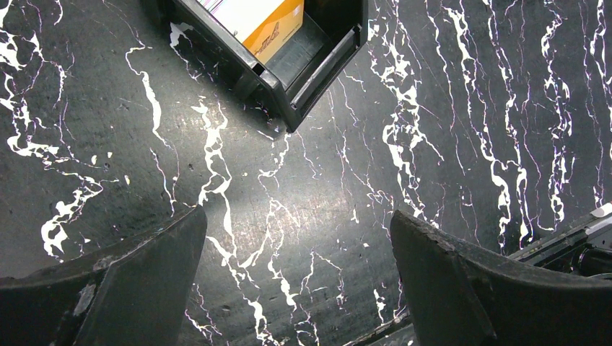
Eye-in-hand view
How far sideways must you move the gripper to be aligned with the black tray at [302, 84]? I need it in cm. Digits only. Count right as positive. 0.4
Would the gripper still be short of the black tray at [302, 84] after advancing 30 cm in the direction it points? No
